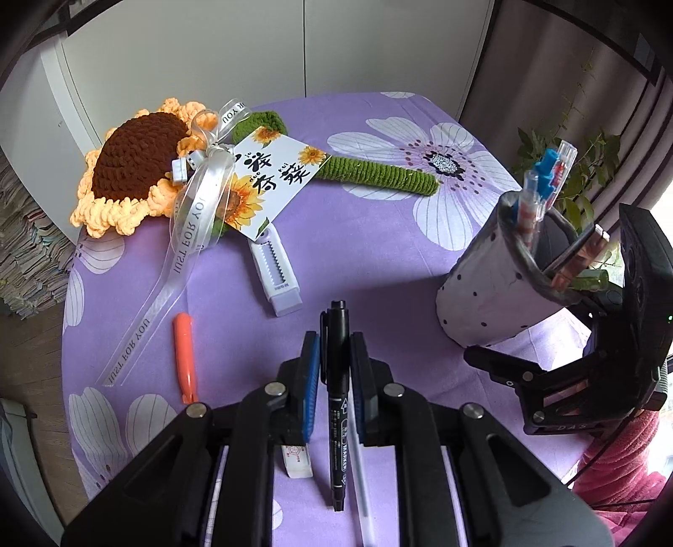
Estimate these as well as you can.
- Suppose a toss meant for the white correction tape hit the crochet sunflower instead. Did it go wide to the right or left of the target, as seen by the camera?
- left
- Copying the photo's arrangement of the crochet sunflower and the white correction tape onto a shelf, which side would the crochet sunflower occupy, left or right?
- left
